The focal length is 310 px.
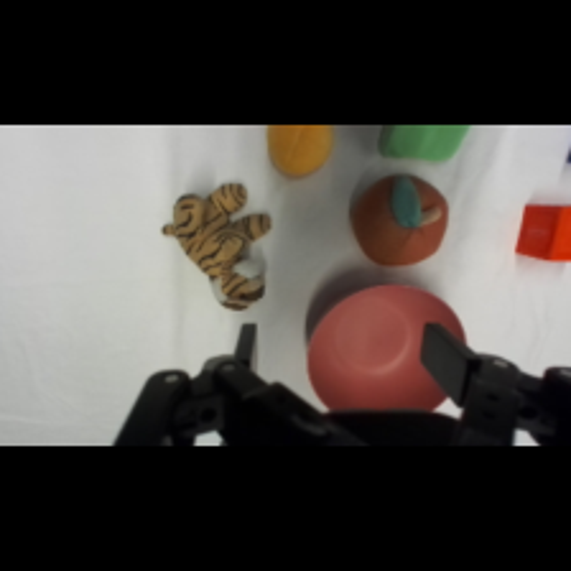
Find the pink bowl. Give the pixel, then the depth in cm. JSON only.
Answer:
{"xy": [370, 375], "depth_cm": 41.4}

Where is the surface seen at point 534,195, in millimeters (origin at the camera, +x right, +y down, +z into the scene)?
(283, -108, 352)

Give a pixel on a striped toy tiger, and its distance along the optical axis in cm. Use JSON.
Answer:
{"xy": [220, 243], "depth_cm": 30.6}

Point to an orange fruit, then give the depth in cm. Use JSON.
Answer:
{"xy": [299, 149], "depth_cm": 29.1}

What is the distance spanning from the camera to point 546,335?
402mm

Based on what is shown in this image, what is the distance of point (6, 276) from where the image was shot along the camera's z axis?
388 millimetres

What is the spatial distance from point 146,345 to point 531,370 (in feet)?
1.705

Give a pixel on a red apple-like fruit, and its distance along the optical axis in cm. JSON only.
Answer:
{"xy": [398, 220], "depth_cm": 29.3}

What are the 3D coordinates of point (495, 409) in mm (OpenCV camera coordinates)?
(54, 31, 80)

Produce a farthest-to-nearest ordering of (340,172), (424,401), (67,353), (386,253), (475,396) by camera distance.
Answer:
(67,353) → (424,401) → (340,172) → (386,253) → (475,396)

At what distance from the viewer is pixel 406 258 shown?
31.5 centimetres

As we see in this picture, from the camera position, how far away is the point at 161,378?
10.1 centimetres

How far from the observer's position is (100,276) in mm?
387

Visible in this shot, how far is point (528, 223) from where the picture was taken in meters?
0.351

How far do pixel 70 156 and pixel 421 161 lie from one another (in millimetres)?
395

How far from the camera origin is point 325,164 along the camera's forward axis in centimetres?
34.6

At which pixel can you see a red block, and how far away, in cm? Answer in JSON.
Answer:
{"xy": [549, 230], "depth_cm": 32.6}

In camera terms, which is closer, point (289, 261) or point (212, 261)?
point (212, 261)

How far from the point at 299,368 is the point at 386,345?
4.69 inches

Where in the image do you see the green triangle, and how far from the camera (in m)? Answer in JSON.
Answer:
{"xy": [421, 141], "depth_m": 0.311}

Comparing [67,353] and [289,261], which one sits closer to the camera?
[289,261]

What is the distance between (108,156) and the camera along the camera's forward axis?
34.7 cm

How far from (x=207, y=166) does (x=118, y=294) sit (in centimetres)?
19.7
